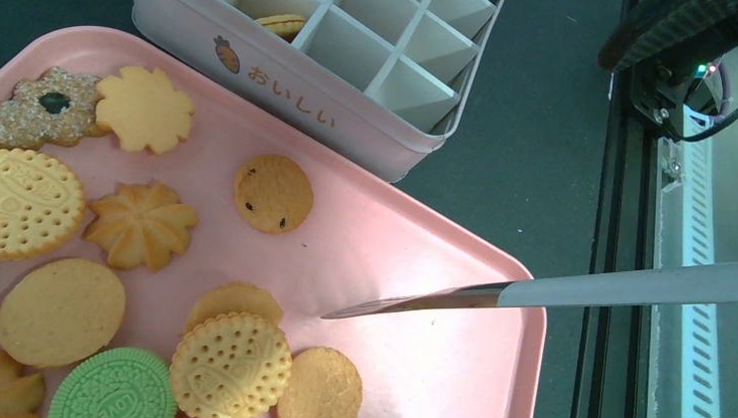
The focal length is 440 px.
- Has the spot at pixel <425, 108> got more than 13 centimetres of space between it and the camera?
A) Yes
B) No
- A
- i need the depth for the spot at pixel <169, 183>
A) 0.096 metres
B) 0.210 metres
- B
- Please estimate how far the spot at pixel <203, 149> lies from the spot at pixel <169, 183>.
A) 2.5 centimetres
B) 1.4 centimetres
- A
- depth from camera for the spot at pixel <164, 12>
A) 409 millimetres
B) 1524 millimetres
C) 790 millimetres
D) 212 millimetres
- D
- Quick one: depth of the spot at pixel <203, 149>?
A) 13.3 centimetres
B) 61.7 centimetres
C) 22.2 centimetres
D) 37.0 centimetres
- C
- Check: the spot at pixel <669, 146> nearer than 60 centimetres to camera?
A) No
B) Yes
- B
